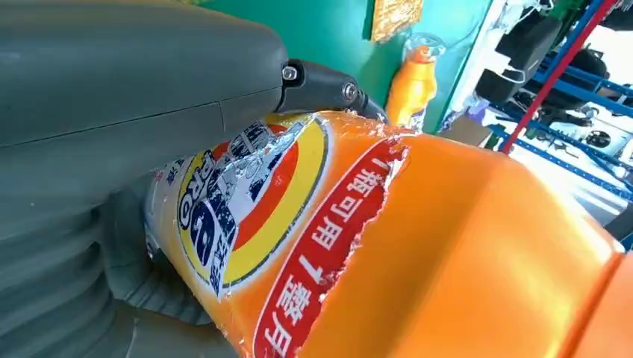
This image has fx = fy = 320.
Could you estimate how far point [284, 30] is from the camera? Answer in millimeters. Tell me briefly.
319 mm.
